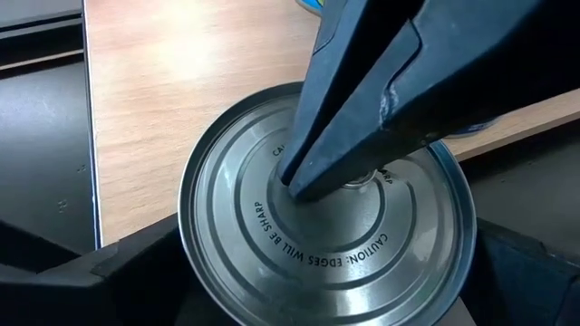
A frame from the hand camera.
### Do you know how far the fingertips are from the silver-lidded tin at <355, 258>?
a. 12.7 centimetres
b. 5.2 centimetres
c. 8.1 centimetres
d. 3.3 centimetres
d.

